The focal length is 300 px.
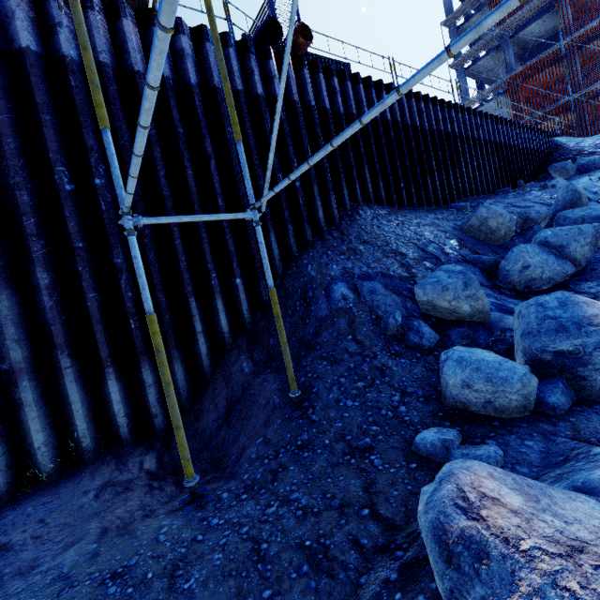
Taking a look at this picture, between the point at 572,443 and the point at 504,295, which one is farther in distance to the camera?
the point at 504,295

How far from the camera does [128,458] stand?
15.0 feet

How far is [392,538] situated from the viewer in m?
2.11

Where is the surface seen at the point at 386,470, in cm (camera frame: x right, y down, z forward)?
(81, 159, 280)

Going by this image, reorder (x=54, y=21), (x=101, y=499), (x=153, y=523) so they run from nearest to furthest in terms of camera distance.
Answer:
(x=153, y=523) → (x=101, y=499) → (x=54, y=21)

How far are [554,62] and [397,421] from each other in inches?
1299

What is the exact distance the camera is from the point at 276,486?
3.09m

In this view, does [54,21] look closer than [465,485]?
No

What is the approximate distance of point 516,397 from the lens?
2.81 meters

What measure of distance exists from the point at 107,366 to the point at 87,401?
1.93ft

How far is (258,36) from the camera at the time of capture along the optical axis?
6961mm

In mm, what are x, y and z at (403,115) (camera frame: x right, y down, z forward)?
(3367, -5987, 9750)

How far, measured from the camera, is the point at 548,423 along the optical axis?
2750 millimetres

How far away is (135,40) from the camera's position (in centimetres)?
541

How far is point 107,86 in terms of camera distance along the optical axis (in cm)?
507

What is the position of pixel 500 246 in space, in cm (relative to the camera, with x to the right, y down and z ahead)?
(494, -133, 740)

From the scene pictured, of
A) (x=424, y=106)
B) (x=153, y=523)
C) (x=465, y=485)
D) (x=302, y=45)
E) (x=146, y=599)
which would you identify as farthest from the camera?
(x=424, y=106)

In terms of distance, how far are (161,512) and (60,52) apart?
22.6ft

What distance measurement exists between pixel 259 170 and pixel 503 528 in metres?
6.77

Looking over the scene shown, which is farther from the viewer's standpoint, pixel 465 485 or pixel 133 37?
pixel 133 37

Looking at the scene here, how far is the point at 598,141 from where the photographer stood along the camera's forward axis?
16719 millimetres

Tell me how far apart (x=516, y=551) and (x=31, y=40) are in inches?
305

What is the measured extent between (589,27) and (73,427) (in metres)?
35.8
